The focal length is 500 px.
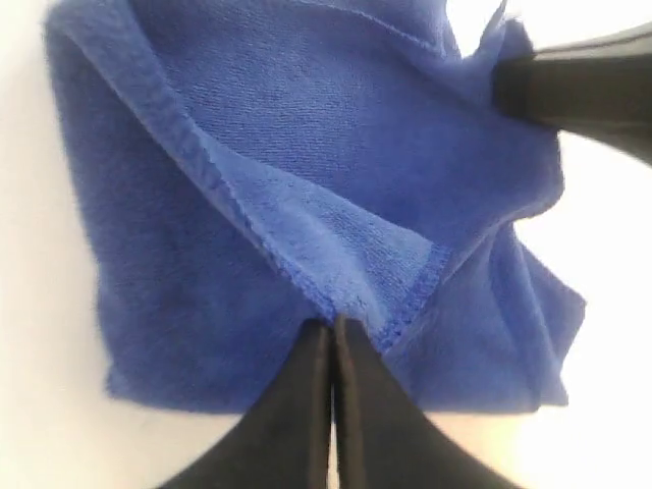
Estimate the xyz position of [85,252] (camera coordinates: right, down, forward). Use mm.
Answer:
(-79, 10, 167)

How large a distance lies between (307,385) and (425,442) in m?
0.023

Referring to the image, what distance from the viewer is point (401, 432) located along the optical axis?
0.072 metres

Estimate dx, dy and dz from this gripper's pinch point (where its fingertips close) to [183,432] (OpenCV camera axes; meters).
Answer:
(-0.052, 0.043, 0.061)

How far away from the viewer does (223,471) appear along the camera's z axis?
62 mm

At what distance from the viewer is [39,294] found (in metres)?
0.160

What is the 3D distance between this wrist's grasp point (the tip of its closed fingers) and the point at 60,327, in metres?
0.096

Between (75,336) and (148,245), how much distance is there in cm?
3.7

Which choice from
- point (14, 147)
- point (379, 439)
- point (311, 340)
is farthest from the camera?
point (14, 147)

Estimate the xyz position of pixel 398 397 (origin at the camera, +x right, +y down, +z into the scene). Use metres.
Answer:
(0.012, 0.029, 0.082)

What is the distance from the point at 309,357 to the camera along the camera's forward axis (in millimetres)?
95

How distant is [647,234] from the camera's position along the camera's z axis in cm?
37.6

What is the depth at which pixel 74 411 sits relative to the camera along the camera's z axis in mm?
164

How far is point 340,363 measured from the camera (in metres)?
0.094

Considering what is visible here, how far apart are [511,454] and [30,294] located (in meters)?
0.248

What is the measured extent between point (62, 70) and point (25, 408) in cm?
10.6

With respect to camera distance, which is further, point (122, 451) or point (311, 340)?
point (122, 451)

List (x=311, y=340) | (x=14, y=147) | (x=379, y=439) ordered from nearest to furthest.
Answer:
1. (x=379, y=439)
2. (x=311, y=340)
3. (x=14, y=147)

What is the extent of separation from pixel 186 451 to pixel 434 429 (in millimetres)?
135

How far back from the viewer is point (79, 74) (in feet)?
0.532

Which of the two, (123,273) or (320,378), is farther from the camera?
(123,273)

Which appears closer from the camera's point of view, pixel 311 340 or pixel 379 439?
pixel 379 439

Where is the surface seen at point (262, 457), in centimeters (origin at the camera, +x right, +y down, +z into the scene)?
(-0.8, 3.0, 6.5)

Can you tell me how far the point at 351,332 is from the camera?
0.347 ft

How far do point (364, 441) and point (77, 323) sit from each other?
0.421 feet

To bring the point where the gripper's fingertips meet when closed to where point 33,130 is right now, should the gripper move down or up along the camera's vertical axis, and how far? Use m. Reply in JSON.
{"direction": "up", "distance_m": 0.061}

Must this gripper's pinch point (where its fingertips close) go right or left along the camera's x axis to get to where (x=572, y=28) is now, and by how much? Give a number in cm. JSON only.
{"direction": "right", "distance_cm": 17.8}
